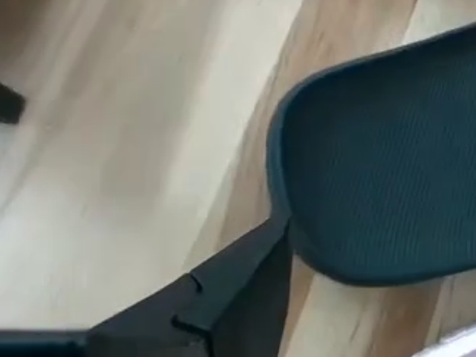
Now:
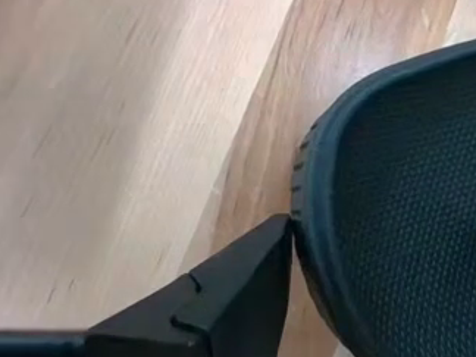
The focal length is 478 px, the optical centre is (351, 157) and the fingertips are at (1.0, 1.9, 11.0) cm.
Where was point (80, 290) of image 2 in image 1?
[146, 225]
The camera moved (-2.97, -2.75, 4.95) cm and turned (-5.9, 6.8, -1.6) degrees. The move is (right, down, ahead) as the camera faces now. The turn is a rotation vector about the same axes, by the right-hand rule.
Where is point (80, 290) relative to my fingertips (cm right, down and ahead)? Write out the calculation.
Match in image 1: (146, 225)
Lens distortion: small
With the camera's turn undone = (146, 225) rotated by (5.9, -6.8, 1.6) degrees = (76, 171)
Parallax in y = 171 − 290 = -119 px
Pixels from centre = 171 − 157 = 14 px
Depth = (focal length × move down − pixels from centre × move ahead) / parallax = (478 × (-2.75) − 14 × 4.95) / (-119) = (-1314.5 − 69.3) / (-119) = -1383.8 / (-119) = 11.6 cm
Right of the camera = (x − centre x) × depth / focal length = (80 − 351) × 11.6 / 478 = -6.6 cm
Down from the camera = (y − centre y) × depth / focal length = (290 − 157) × 11.6 / 478 = 3.2 cm
Offset = (right, down, depth) − fingertips = (-6.6, 3.2, 11.6) − (1.0, 1.9, 11.0) = (-7.6, 1.3, 0.6) cm
Is that point where the fingertips would close? no
